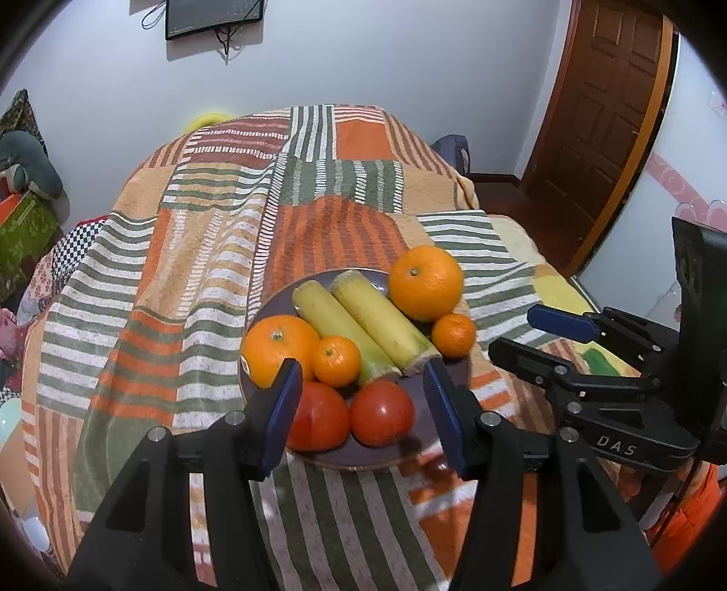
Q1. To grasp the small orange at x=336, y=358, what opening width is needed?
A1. 3.2 cm.

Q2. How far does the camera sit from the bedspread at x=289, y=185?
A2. 39.2 cm.

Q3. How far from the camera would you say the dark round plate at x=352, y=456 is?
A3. 16.9 cm.

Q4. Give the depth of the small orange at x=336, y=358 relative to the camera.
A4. 17.6 cm.

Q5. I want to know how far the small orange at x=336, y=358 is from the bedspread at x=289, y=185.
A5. 31.3 cm.

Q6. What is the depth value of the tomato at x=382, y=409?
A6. 16.2 cm.

